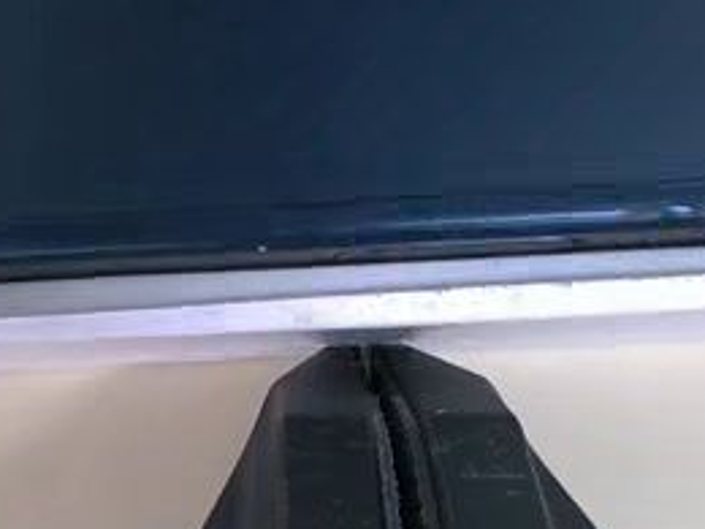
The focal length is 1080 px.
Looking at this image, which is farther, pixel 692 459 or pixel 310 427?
pixel 692 459

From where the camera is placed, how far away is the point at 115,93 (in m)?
0.091

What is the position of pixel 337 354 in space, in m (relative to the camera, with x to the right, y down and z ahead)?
(-0.001, 0.007, 0.087)

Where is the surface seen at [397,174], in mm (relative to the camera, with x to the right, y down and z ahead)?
(4, -7, 90)

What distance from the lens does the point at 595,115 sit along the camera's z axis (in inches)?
3.57

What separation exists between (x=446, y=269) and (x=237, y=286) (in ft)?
0.057

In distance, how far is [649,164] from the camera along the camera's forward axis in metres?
0.090

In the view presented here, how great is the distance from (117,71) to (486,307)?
0.037 m

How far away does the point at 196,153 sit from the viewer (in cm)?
9.0

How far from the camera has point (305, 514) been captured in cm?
6.8

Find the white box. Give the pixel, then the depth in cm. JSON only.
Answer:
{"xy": [294, 316], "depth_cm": 8.9}

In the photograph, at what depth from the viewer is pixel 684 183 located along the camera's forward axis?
8.9 centimetres

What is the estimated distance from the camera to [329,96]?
9.1cm

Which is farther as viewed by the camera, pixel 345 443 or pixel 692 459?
pixel 692 459

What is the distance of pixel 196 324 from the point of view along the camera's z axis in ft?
0.292

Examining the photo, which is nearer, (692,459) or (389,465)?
(389,465)
